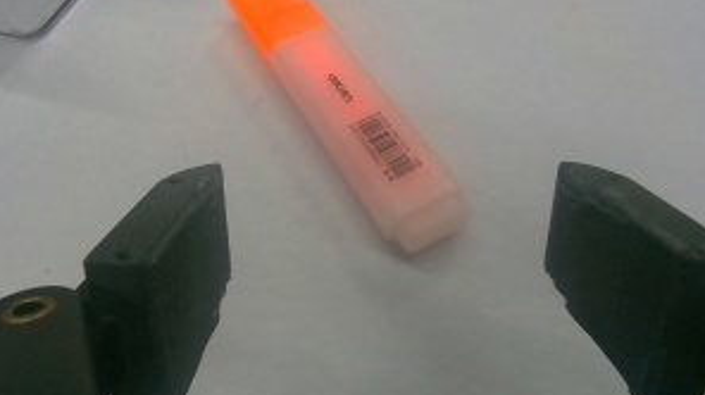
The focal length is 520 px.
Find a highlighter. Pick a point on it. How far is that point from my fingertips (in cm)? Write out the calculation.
Where the fingertips would meet: pixel (392, 232), depth ≈ 11.2 cm
Highlighter: pixel (353, 113), depth ≈ 15.2 cm
Ahead = object depth − fingertip depth = 15.2 − 11.2 = 4.0 cm
Right of the fingertips ≈ -0.8 cm
Down from the fingertips ≈ -3.3 cm
Distance = √(ahead² + right² + down²) = √(4.0² + (-0.8)² + (-3.3)²) = 5.2 cm
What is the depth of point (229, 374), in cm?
12.9
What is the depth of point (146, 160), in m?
0.164
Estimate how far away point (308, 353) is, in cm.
13.2
